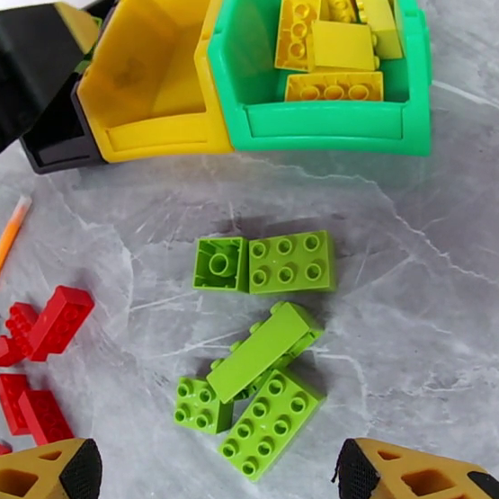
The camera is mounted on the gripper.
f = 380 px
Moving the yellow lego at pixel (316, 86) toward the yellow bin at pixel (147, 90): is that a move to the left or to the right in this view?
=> left
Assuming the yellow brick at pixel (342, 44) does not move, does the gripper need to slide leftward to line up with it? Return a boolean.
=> false
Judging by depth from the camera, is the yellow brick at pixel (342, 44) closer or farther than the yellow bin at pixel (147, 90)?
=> closer
